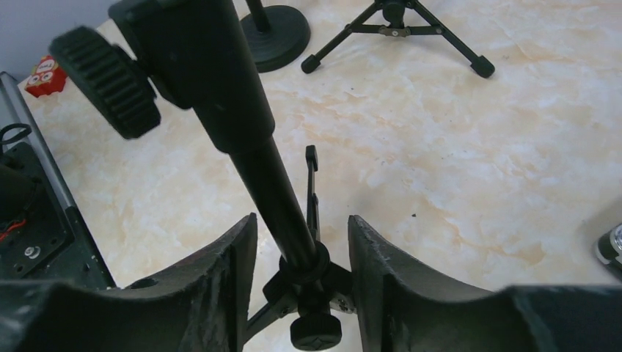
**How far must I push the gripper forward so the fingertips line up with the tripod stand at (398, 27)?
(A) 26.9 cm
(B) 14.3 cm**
(A)

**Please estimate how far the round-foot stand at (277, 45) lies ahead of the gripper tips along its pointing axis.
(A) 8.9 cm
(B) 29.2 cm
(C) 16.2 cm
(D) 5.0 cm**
(B)

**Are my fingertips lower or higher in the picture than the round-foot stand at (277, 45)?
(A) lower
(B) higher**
(A)

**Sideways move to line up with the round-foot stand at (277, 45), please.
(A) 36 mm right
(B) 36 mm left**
(B)

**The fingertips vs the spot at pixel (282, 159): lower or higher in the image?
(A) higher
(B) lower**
(B)

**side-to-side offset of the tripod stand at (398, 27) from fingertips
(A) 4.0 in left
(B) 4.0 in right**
(B)

